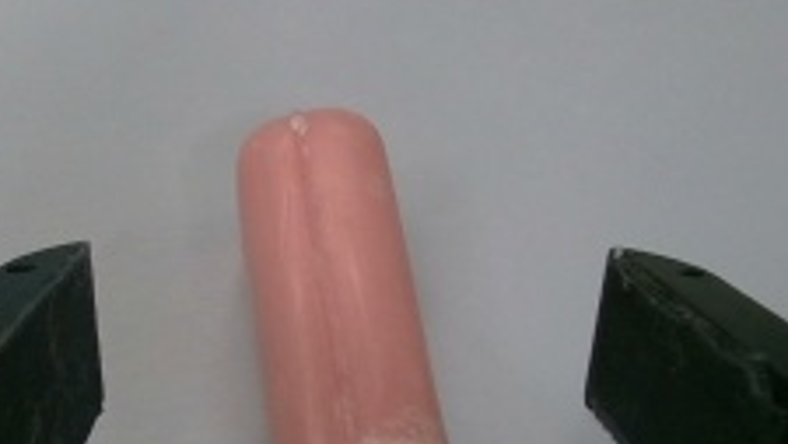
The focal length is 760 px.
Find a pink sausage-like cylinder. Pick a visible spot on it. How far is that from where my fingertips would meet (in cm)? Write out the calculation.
Where the fingertips would meet: pixel (331, 282), depth ≈ 10.8 cm
Pink sausage-like cylinder: pixel (344, 368), depth ≈ 12.9 cm
Ahead = object depth − fingertip depth = 12.9 − 10.8 = 2.1 cm
Right of the fingertips ≈ 0.3 cm
Down from the fingertips ≈ 1.4 cm
Straight-line distance = √(ahead² + right² + down²) = √(2.1² + 0.3² + 1.4²) = 2.5 cm
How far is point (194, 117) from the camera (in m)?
0.205
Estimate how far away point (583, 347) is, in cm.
18.8
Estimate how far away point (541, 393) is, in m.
0.184
